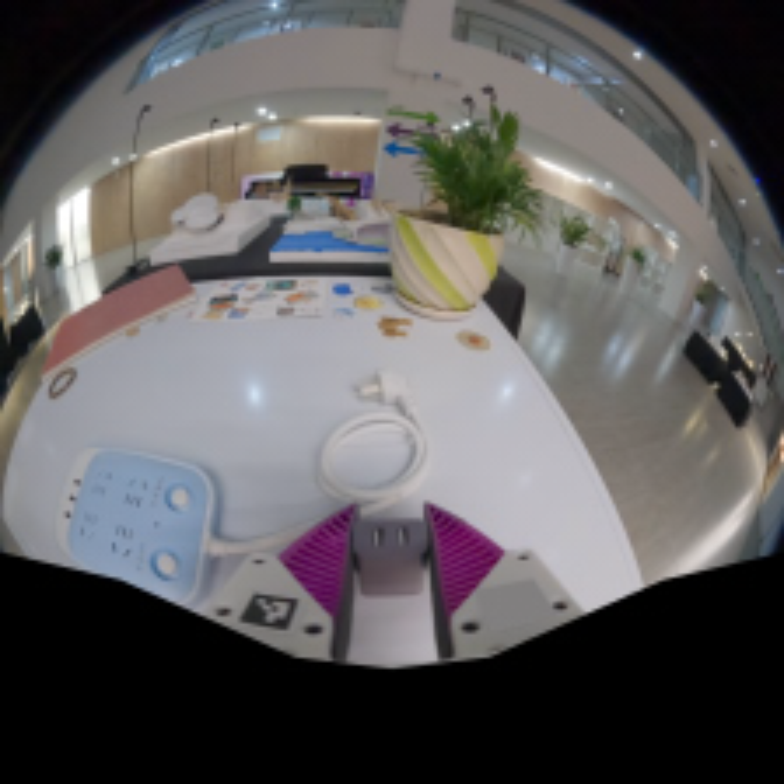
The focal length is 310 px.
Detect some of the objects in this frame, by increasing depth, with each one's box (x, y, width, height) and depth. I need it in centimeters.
potted green plant: [392, 88, 150, 230]; 36.8 cm
round wooden coaster: [458, 329, 32, 21]; 43.6 cm
sticker sheet: [189, 280, 137, 42]; 45.4 cm
sticker sheet: [326, 276, 70, 42]; 48.4 cm
potted green plant: [556, 217, 36, 56]; 389.5 cm
potted green plant: [623, 245, 25, 45]; 446.9 cm

